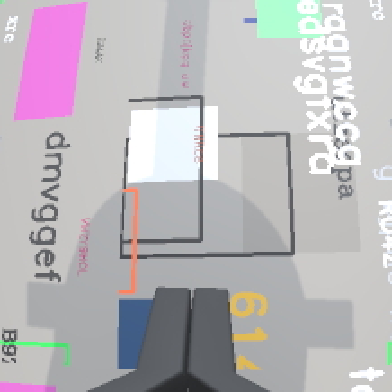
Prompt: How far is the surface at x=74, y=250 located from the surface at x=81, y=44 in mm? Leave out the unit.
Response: 85

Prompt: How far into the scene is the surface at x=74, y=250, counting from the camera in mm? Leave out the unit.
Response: 177

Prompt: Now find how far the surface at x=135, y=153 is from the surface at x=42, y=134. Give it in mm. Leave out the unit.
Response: 39

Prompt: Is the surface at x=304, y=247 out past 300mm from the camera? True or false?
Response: False.

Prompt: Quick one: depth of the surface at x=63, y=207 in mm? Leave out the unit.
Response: 182

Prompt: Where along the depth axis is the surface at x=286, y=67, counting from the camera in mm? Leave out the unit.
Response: 189

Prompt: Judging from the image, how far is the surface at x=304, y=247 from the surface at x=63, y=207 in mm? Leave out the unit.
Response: 85

